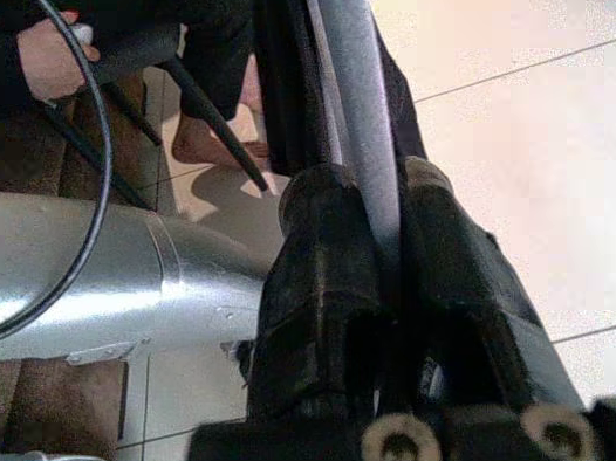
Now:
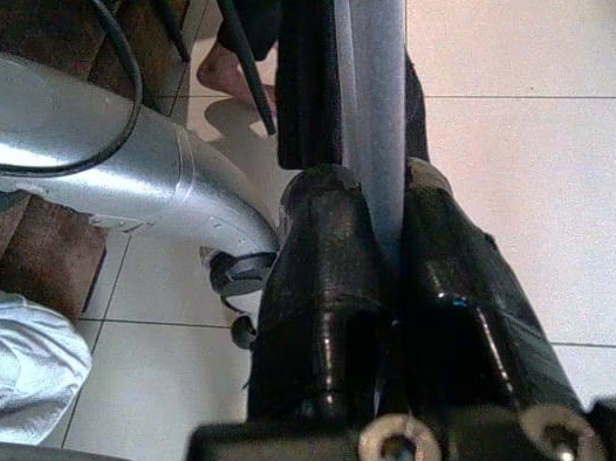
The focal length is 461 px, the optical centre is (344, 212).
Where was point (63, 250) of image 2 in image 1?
[79, 382]
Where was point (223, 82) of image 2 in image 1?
[200, 153]
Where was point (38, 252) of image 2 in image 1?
[49, 393]
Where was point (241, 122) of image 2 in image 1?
[231, 187]
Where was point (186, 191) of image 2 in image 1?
[176, 288]
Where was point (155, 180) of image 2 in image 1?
[132, 290]
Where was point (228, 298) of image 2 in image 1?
hidden
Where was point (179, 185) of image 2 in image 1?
[165, 284]
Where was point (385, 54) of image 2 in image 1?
moved
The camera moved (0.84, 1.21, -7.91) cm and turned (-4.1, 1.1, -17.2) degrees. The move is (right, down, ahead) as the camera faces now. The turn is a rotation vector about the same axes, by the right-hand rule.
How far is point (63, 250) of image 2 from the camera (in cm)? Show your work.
Match in image 1: (79, 382)
Lens distortion: small
Without the rotation = (79, 382) rotated by (4.1, -1.1, 17.2) degrees = (38, 262)
Disparity in x = 38 − 63 = -25 px
Pixels from centre = 38 − 344 = -306 px
Depth = (focal length × move right − pixels from centre × move ahead) / disparity = (461 × 0.84 − (-306) × (-7.91)) / (-25) = (387.24 − 2420.46) / (-25) = -2033.22 / (-25) = 81.3 cm
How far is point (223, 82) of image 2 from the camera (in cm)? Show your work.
Match in image 1: (200, 153)
Lens distortion: small
Without the rotation = (200, 153) rotated by (4.1, -1.1, 17.2) degrees = (218, 77)
Disparity in x = 218 − 223 = -5 px, too small to triangulate
Depth by eye ≈ 106.2 cm
